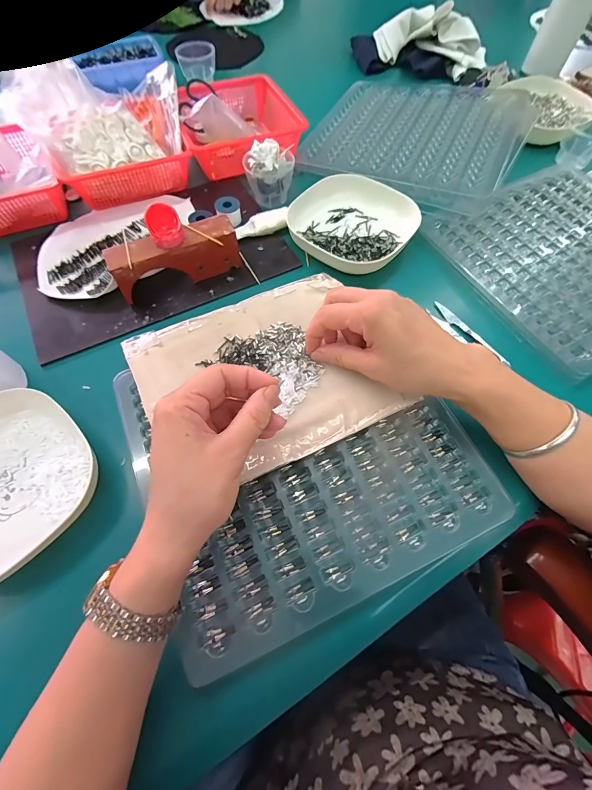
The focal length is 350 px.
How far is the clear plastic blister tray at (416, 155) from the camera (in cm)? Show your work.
Edges: (304, 138), (517, 154)
Actual span ≈ 30.8 cm
Span in the image = √((517 - 304)² + (154 - 138)²) = 214 px
Depth = focal length × actual span / span in the image = 350 × 30.8 / 214 = 50.4 cm
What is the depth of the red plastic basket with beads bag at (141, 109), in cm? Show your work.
Edges: (120, 63), (120, 205)
Actual span ≈ 18.4 cm
Span in the image = 205 - 63 = 142 px
Depth = focal length × actual span / span in the image = 350 × 18.4 / 142 = 45.4 cm
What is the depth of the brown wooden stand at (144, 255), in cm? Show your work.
Edges: (113, 278), (237, 238)
Actual span ≈ 14.2 cm
Span in the image = √((237 - 113)² + (278 - 238)²) = 130 px
Depth = focal length × actual span / span in the image = 350 × 14.2 / 130 = 38.2 cm
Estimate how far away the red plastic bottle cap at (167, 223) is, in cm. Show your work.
Edges: (153, 203), (175, 247)
Actual span ≈ 4.8 cm
Span in the image = √((175 - 153)² + (247 - 203)²) = 49 px
Depth = focal length × actual span / span in the image = 350 × 4.8 / 49 = 34.3 cm
